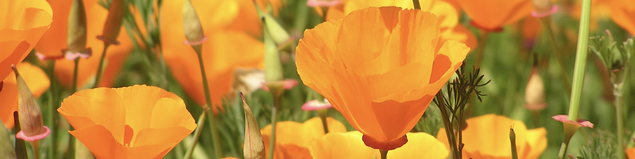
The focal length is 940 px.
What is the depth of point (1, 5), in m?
0.32
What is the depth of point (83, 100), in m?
0.29
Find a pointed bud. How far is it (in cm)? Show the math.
Location: (28, 112)
Edge pixels: (14, 65), (36, 140)
Apparent size = sqrt((36 - 14)^2 + (140 - 65)^2) = 78 px
Real size ≈ 2.5 cm
Distance from the camera = focal length * real size / apparent size = 940 * 2.5 / 78 = 30.1 cm
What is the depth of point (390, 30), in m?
0.29
